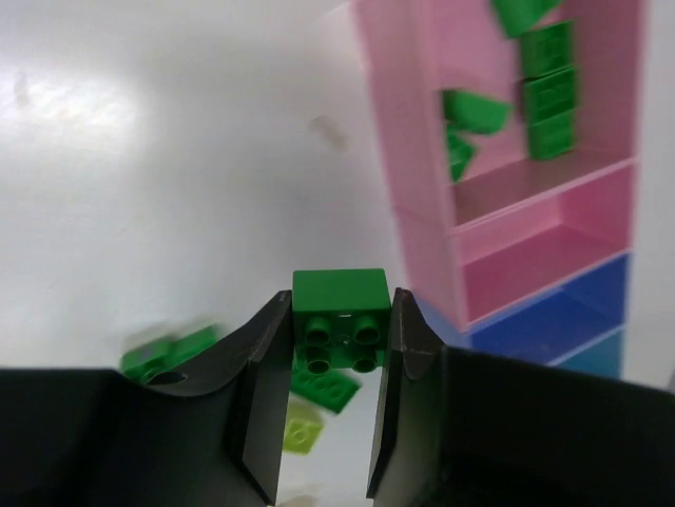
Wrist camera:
[request] Camera-to-single dark green brick at (340,299) range? In mm, please. Reply in plain English.
[reply] Judging by eye, the single dark green brick at (340,299) is 134 mm from the camera.
[request] Report the depth value at the spot at (108,304). In mm, please. Reply in plain English.
[reply] Relative to the camera, the spot at (108,304) sits at a depth of 264 mm.
[request] Taking depth into account, what's the distance between the single dark green brick at (340,299) and the spot at (45,75)? In mm, please. Reply in plain English.
[reply] The vector from the single dark green brick at (340,299) to the spot at (45,75) has a length of 206 mm.
[request] What distance separates the spot at (277,195) from the camera? In mm, please. Reply in plain English.
[reply] Relative to the camera, the spot at (277,195) sits at a depth of 282 mm.
[request] The spot at (512,86) vs the spot at (45,75), which is nearer the lens? Reply in plain English.
[reply] From the camera's viewpoint, the closer of the spot at (512,86) and the spot at (45,75) is the spot at (45,75).
[request] Can you tell how far the spot at (314,38) is from the camera? In mm, please. Reply in plain English.
[reply] The spot at (314,38) sits 259 mm from the camera.
